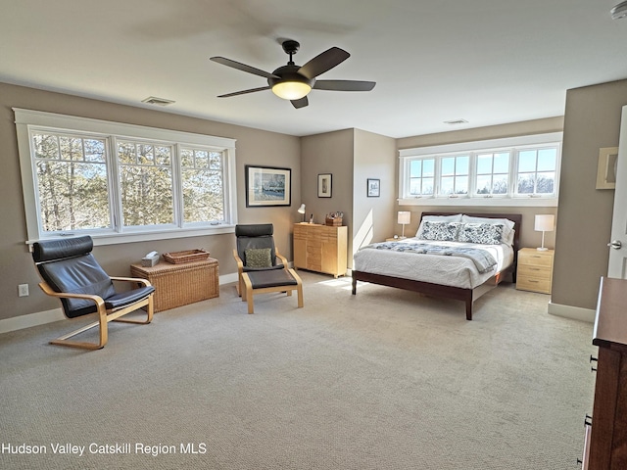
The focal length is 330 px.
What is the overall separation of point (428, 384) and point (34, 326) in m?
4.04

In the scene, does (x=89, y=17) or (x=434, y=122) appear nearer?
(x=89, y=17)

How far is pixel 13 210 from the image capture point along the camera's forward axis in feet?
11.4

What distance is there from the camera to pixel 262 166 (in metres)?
5.77

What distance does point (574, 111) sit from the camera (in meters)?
3.56

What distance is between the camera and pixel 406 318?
3.79m

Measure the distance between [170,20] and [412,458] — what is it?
9.88 ft

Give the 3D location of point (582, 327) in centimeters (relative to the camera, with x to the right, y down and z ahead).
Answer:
(281, 97, 347)

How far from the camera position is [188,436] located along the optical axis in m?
1.95

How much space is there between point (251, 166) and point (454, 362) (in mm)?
4224

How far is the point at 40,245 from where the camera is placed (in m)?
3.19

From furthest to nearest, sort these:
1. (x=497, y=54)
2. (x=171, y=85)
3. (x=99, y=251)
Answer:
(x=99, y=251), (x=171, y=85), (x=497, y=54)

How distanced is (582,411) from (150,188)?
16.3 feet

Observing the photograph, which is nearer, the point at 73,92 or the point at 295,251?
the point at 73,92

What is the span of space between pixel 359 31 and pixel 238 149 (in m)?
3.44

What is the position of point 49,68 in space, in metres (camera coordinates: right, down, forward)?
(-2.34, -1.48, 2.95)

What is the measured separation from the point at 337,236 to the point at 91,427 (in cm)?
412

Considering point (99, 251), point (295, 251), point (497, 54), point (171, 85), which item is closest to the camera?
point (497, 54)

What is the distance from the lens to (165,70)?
2996 millimetres

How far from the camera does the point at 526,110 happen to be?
444cm

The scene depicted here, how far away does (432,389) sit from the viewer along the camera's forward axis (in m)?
2.39

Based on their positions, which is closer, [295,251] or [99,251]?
[99,251]

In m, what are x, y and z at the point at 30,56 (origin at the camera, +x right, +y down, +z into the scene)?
(-2.30, -1.45, 2.70)
